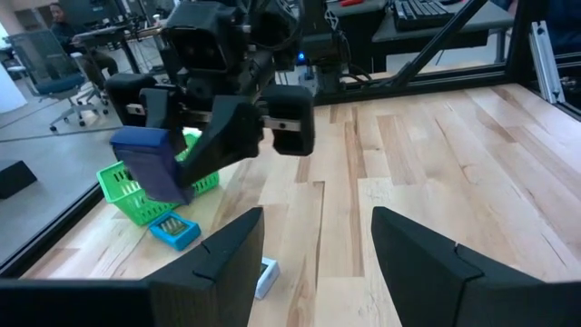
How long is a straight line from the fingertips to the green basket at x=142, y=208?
approx. 33.9 cm
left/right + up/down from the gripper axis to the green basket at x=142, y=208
left: 20.6 cm, then down: 12.5 cm
